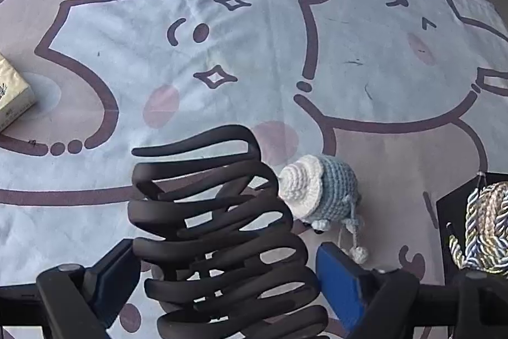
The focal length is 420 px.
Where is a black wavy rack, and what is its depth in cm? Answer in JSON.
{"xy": [215, 280], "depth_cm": 12.9}
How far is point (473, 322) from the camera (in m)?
0.069
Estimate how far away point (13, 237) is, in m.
0.274
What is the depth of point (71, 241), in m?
0.280
